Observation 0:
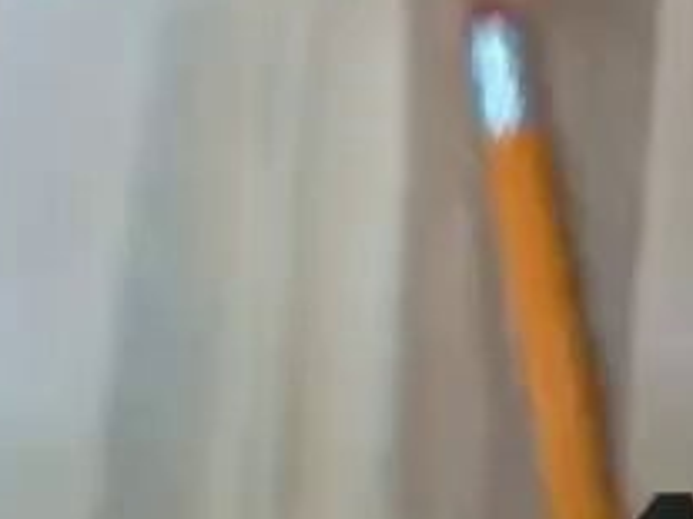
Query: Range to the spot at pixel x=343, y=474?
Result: 6.1 inches.
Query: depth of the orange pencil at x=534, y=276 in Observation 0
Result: 5.5 inches.
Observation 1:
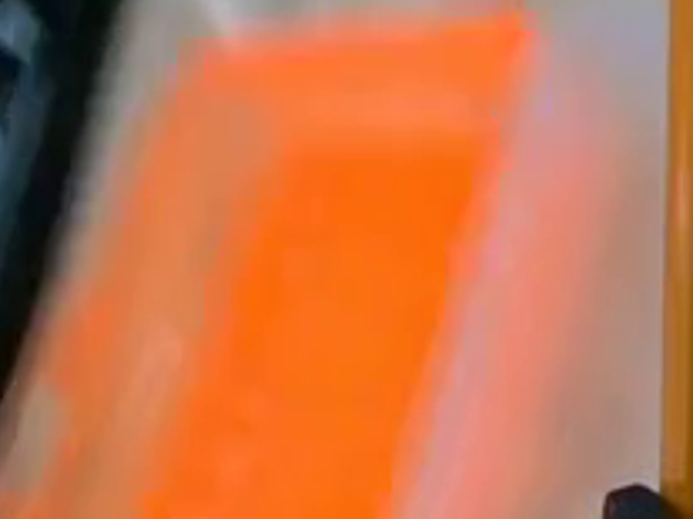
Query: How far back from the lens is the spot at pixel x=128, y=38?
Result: 15.9 inches.
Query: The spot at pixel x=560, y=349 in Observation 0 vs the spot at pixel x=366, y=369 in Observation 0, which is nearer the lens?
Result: The spot at pixel x=560, y=349 in Observation 0.
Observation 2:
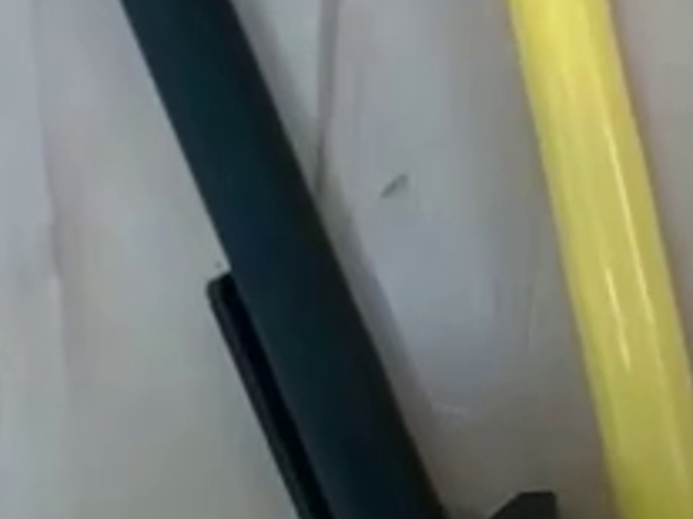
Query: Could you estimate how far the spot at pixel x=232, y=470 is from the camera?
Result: 4.3 inches.
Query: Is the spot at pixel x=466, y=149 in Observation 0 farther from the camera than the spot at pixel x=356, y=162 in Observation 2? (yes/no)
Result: Yes.
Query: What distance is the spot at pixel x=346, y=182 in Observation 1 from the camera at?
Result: 10.8 inches.
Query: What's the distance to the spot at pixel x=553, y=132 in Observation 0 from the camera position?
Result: 5.7 inches.
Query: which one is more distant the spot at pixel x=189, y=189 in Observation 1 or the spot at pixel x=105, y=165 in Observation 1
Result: The spot at pixel x=105, y=165 in Observation 1.
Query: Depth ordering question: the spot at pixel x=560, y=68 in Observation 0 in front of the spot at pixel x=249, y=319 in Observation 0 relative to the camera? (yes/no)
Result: Yes.
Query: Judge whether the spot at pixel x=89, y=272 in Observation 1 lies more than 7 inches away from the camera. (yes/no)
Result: Yes.
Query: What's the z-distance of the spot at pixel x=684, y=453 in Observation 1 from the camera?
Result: 3.6 inches.
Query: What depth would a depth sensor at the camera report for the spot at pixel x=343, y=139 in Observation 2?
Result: 4.2 inches.
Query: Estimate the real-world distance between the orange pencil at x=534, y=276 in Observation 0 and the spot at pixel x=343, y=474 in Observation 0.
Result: 1.6 inches.
